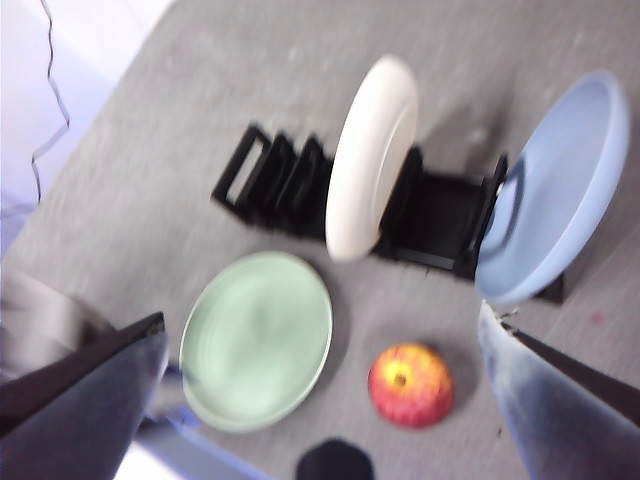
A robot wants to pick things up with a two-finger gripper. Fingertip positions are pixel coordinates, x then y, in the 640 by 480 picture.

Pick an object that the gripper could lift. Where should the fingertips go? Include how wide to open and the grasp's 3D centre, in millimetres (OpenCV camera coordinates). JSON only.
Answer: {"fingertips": [[389, 433], [438, 344]], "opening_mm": 90, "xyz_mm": [78, 135, 408]}

